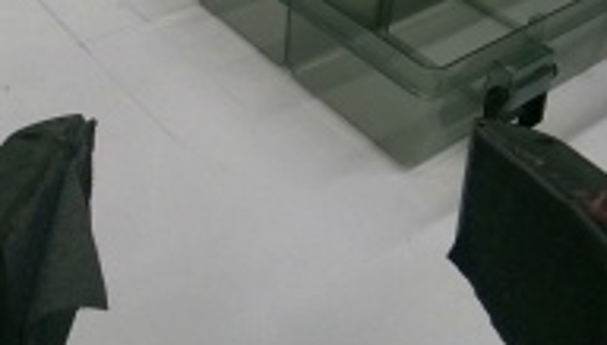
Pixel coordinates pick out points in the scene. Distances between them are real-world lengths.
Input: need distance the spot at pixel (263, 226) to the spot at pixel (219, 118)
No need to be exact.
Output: 2 in.
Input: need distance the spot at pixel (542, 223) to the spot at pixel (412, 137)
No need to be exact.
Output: 5 in.
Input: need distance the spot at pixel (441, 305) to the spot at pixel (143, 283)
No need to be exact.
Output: 3 in.
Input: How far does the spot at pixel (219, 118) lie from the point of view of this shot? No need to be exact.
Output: 9 in.
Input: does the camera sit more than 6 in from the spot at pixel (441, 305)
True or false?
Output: True.
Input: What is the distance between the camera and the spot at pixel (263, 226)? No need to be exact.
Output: 8 in.
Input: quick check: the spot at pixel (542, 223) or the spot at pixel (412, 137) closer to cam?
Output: The spot at pixel (542, 223).
